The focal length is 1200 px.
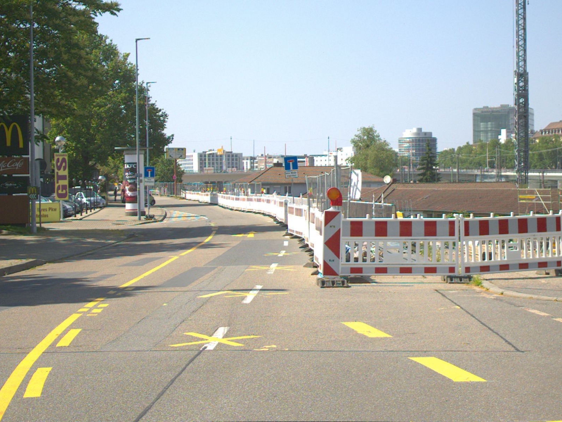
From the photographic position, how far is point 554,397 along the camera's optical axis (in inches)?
340

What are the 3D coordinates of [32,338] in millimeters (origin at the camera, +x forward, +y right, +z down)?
(12720, -2615, 1327)

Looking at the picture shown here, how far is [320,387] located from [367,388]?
36 centimetres

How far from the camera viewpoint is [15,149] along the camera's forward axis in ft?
153

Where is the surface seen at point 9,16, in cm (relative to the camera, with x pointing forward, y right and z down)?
(4556, -1025, -729)

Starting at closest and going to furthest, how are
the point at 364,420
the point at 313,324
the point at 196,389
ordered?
the point at 364,420, the point at 196,389, the point at 313,324

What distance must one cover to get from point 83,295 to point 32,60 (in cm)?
3020

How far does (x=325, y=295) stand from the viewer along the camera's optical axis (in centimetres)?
1716

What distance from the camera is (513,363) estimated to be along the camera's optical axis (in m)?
10.4

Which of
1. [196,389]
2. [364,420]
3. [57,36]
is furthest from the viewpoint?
[57,36]

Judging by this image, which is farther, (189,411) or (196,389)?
(196,389)

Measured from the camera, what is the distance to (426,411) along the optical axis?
809 cm

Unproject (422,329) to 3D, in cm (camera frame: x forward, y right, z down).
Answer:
(1310, 154, 128)

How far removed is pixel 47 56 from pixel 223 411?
40.0 m

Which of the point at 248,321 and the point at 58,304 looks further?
the point at 58,304

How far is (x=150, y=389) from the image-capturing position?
9056 millimetres

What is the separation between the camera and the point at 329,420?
25.8ft

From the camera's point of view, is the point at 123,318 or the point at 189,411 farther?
the point at 123,318

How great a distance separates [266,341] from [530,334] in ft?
9.10

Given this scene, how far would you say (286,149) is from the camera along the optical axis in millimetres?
52823

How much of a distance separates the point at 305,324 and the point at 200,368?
11.5 ft

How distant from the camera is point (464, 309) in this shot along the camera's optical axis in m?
15.2

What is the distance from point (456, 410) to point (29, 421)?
2.87 meters
